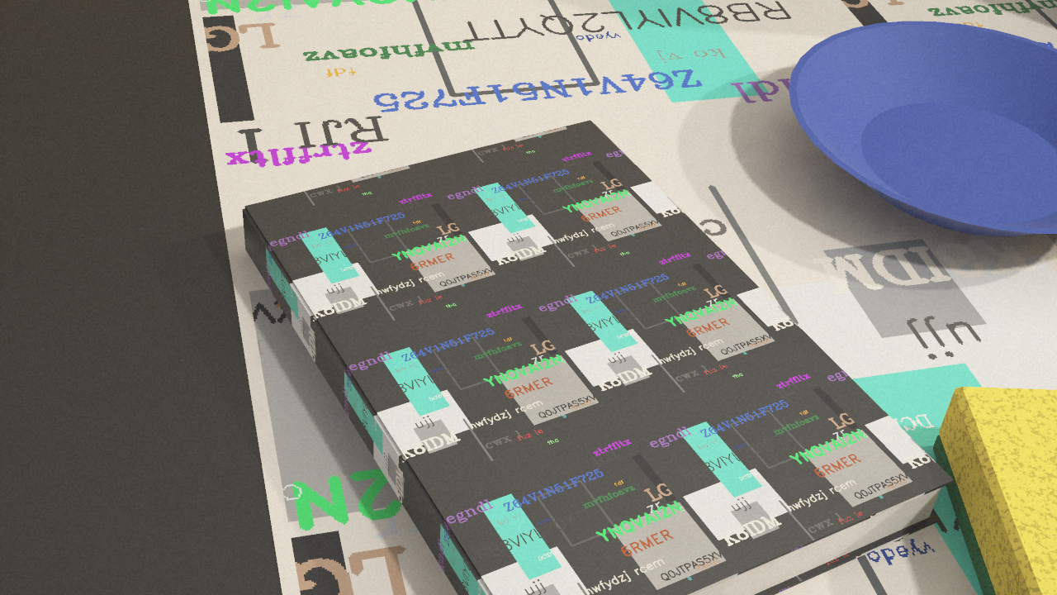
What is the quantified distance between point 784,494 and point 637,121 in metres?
0.217

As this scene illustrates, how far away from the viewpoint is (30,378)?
1.375 ft

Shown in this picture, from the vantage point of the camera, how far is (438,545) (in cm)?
37.2

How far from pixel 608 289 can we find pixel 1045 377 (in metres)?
0.149

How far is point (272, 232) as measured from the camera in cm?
45.2

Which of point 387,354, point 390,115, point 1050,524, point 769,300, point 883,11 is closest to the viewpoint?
point 1050,524

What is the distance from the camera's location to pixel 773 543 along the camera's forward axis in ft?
1.201

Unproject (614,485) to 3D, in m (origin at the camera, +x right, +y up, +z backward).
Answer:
(0.024, -0.052, -0.378)

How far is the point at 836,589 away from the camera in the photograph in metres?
0.379

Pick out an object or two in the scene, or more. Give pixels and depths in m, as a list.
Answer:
- plate (939, 121): 0.563 m

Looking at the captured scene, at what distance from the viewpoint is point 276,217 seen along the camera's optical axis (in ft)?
1.504

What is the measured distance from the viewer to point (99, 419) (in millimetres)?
408

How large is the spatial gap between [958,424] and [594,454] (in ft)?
0.358

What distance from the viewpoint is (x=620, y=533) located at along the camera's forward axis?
365 millimetres

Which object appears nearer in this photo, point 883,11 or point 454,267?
point 454,267

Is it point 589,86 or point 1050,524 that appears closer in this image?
point 1050,524

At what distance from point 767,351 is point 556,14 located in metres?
0.248

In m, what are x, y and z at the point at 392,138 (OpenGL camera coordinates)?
(-0.053, 0.062, -0.532)
